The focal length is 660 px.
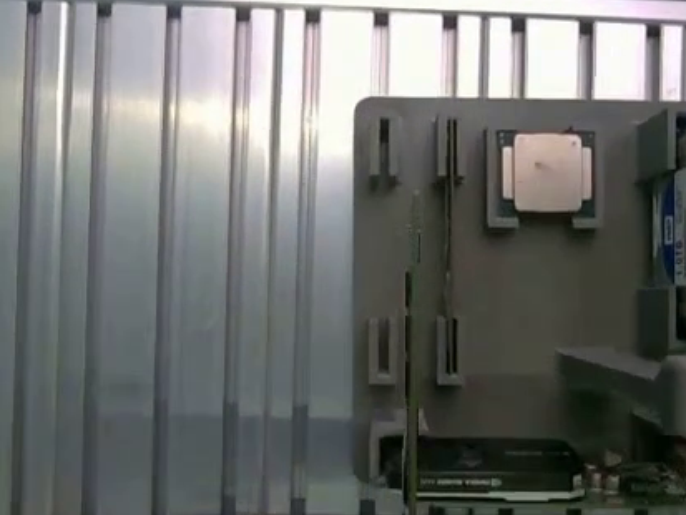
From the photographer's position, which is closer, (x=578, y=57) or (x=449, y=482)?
(x=449, y=482)

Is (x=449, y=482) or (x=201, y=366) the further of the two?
(x=201, y=366)

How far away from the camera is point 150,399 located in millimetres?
373

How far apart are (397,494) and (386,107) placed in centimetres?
22.0

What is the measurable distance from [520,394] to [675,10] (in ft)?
0.797

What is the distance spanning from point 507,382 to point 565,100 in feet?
0.539

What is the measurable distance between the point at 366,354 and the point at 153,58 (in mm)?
208

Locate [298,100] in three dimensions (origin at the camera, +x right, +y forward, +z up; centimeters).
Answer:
(-2.5, 38.3, 9.0)

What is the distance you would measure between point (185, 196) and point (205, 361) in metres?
0.094

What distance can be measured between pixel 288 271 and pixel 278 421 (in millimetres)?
85

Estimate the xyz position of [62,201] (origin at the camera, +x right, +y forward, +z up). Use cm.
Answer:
(-15.9, 38.3, 3.1)

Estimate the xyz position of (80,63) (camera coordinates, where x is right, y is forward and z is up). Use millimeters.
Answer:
(-150, 388, 110)

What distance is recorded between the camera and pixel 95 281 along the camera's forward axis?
37.9 cm

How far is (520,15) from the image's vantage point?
384 millimetres

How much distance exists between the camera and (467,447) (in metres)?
0.320

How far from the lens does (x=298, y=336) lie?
1.223 feet

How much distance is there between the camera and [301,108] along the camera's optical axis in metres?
0.383

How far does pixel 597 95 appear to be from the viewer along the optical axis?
376 mm

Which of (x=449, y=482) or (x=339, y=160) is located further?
(x=339, y=160)

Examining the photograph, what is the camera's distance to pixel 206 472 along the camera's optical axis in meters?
0.369

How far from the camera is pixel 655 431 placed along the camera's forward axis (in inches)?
13.19
